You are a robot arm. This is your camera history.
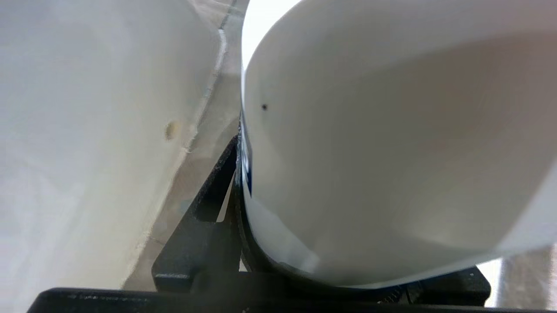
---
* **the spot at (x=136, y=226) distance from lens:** 23 centimeters
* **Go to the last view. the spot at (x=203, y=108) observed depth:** 28 centimeters
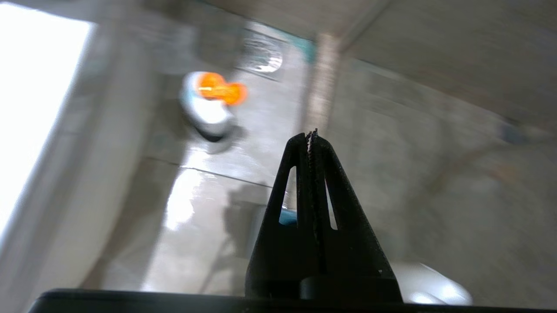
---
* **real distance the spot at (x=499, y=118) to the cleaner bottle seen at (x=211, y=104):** 84 centimeters
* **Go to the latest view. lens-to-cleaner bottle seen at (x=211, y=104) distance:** 34 centimeters
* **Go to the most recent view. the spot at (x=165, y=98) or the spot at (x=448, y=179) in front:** The spot at (x=165, y=98)
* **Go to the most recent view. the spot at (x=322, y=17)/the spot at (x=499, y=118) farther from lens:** The spot at (x=499, y=118)
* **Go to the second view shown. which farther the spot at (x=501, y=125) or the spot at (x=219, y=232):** The spot at (x=501, y=125)
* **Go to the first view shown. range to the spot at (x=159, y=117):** 22 centimeters
